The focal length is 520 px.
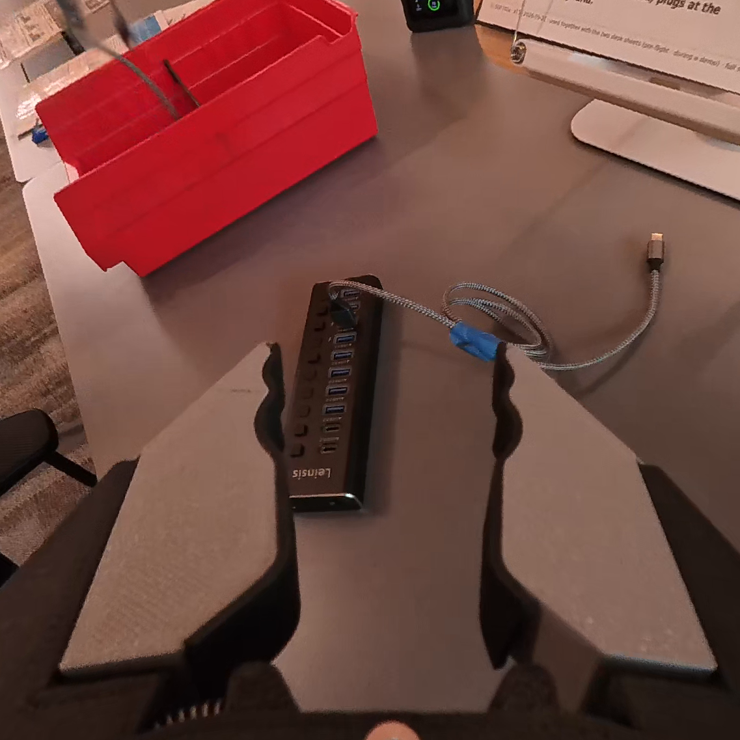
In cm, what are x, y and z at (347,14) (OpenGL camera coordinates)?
(-1.6, 28.9, -44.7)

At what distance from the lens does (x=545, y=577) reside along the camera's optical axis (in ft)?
0.227

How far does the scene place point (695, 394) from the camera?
0.903 feet

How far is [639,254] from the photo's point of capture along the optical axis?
34.1 centimetres

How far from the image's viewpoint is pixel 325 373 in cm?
33.8

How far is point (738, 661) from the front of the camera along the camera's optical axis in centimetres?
5.8

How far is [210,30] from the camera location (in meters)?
0.576

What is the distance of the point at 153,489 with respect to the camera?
0.086 meters

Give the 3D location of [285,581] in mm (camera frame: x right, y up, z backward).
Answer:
(-12, -30, -72)

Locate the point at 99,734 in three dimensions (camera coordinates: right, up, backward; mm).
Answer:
(-28, -38, -54)

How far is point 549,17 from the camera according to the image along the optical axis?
33.8 centimetres

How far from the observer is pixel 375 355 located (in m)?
0.351
